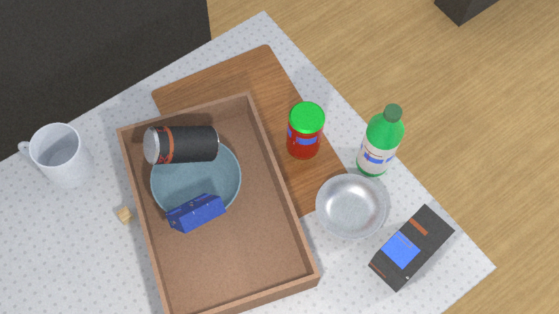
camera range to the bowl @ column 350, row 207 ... 1105 mm
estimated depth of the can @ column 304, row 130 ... 1038 mm
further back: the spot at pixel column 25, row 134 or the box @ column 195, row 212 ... the spot at pixel column 25, row 134
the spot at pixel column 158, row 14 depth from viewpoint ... 1540 mm
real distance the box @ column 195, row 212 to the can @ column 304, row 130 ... 242 mm
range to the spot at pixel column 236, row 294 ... 1031 mm
